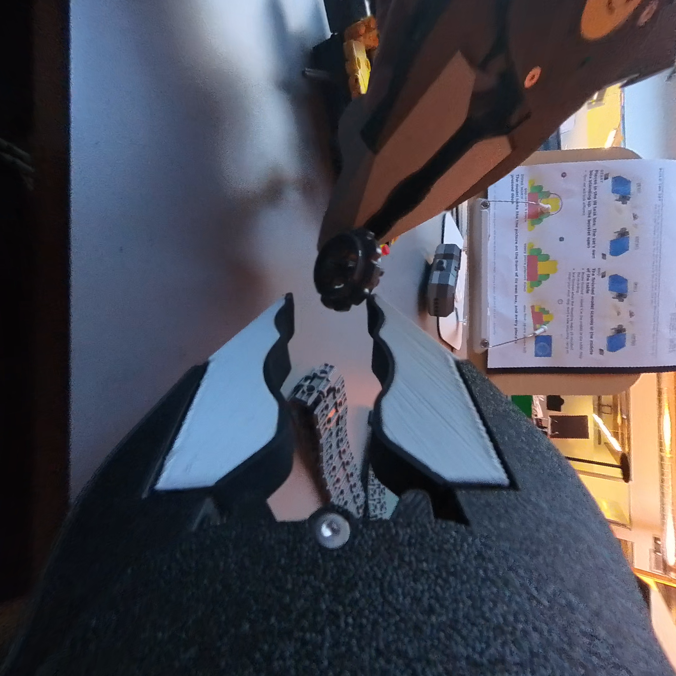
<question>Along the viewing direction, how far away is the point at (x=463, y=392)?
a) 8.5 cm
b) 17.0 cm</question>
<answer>a</answer>
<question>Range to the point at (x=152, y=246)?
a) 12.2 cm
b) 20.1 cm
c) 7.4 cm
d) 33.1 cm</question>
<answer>a</answer>
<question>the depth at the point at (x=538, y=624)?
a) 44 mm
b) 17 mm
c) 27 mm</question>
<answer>a</answer>
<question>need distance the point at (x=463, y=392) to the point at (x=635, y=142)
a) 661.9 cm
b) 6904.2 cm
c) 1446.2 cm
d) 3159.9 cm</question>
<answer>a</answer>
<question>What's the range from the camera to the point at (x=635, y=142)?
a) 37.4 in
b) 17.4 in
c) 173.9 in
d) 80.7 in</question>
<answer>c</answer>
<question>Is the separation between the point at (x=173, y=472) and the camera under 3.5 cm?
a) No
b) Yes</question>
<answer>a</answer>
